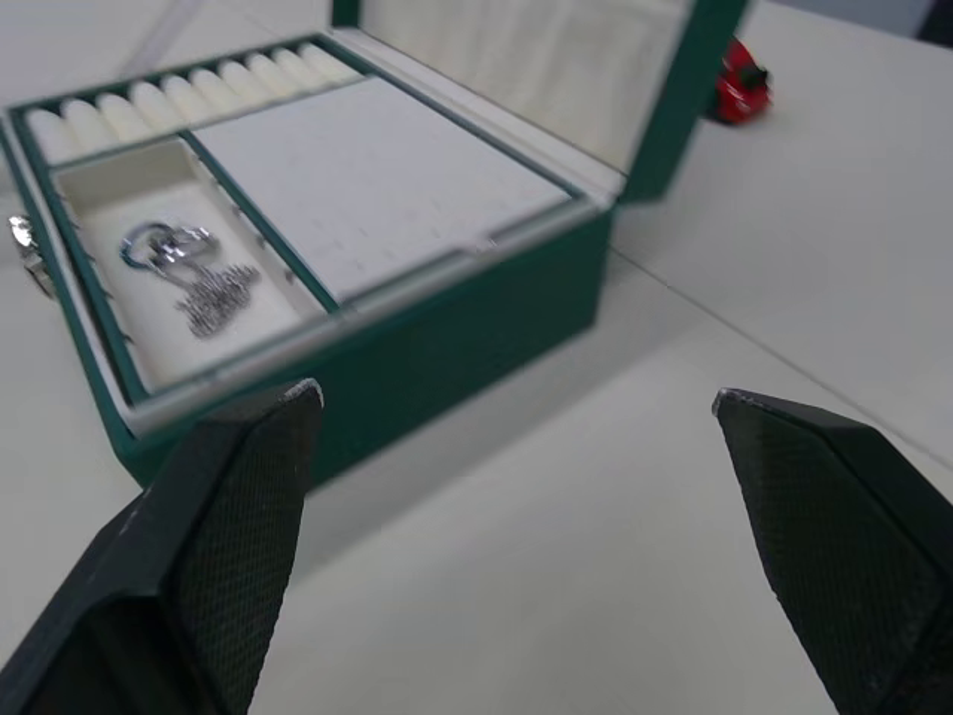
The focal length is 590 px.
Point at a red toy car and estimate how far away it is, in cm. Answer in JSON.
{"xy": [742, 93], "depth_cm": 35.4}
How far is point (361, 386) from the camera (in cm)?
17.7
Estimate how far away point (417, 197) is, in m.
0.205
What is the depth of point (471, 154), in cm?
22.5
